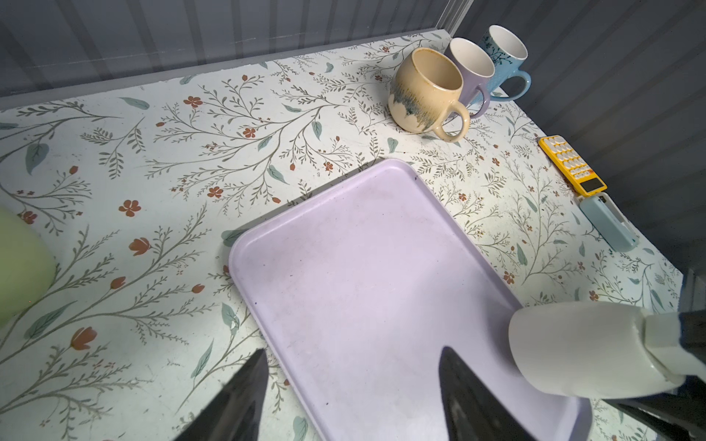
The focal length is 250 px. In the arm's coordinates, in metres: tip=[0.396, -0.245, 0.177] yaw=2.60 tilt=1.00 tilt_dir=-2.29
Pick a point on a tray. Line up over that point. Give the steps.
Tray: pixel (363, 267)
Where the gripper would land: (305, 367)
Error right in the image ≈ 0.058 m
Error up in the image ≈ 0.094 m
Image right, in the arm's axes = (cos(yaw), sin(yaw)) = (cos(2.60), sin(2.60)) = (-0.857, 0.516)
Image up, in the arm's axes = (-sin(yaw), cos(yaw)) = (-0.516, -0.857)
Move = error right × image right + error up × image up = 0.058 × (-0.857, 0.516) + 0.094 × (-0.516, -0.857) = (-0.098, -0.051) m
Target = tip + move = (0.396, -0.245) + (-0.098, -0.051) = (0.298, -0.296) m
Length of the move = √((-0.098)² + (-0.051)²) = 0.110 m
Lined up already (within 0.02 m)? 0.110 ≥ 0.02, so no
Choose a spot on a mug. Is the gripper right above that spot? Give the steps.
Mug: pixel (573, 351)
Where the gripper would land: (305, 367)
Error right in the image ≈ 0.235 m
Error up in the image ≈ 0.011 m
Image right, in the arm's axes = (cos(yaw), sin(yaw)) = (cos(2.60), sin(2.60)) = (-0.857, 0.516)
Image up, in the arm's axes = (-sin(yaw), cos(yaw)) = (-0.516, -0.857)
Move = error right × image right + error up × image up = 0.235 × (-0.857, 0.516) + 0.011 × (-0.516, -0.857) = (-0.207, 0.112) m
Target = tip + move = (0.396, -0.245) + (-0.207, 0.112) = (0.189, -0.133) m
Length of the move = √((-0.207)² + 0.112²) = 0.235 m
Lined up (within 0.02 m)? 0.235 ≥ 0.02, so no
